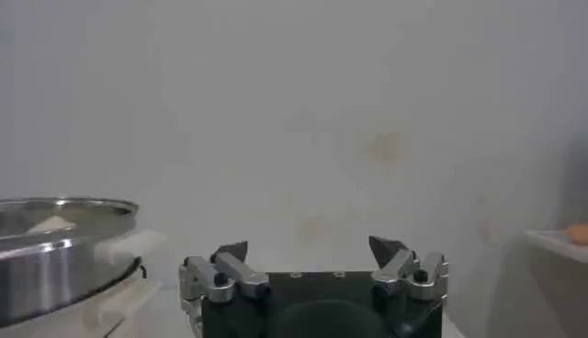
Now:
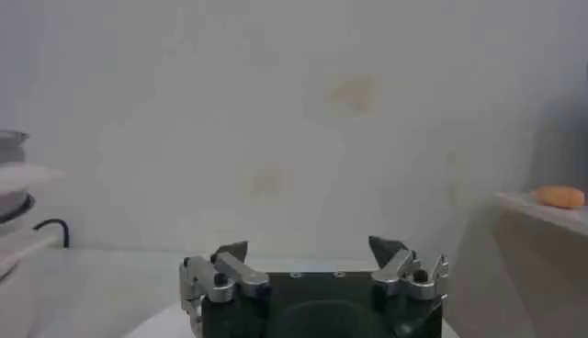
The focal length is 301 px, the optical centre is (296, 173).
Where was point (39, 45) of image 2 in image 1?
[126, 129]
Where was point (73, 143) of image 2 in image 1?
[148, 205]
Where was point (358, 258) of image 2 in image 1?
hidden
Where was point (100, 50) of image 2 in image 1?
[171, 130]
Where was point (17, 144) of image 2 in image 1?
[133, 216]
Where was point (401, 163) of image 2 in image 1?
[431, 209]
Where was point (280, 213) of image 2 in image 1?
[322, 259]
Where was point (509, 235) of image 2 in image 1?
[547, 274]
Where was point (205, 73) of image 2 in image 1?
[254, 142]
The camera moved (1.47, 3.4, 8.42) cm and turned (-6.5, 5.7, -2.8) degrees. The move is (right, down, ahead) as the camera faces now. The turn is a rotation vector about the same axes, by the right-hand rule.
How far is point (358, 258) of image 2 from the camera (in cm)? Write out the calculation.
Match in image 1: hidden, so can't triangulate
Depth: about 60.9 cm
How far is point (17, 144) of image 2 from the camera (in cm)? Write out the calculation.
Match in image 1: (133, 216)
Lens distortion: small
With the camera's turn undone = (133, 216) rotated by (6.5, -5.7, 2.8) degrees = (92, 174)
Shift in x = 92 - 17 = 75 px
Pixels from centre = 92 - 296 = -204 px
Depth = (focal length * move right - pixels from centre * move ahead) / shift = (301 * 1.47 - (-204) * 8.42) / 75 = (442.47 - (-1717.68)) / 75 = 2160.15 / 75 = 28.8 cm
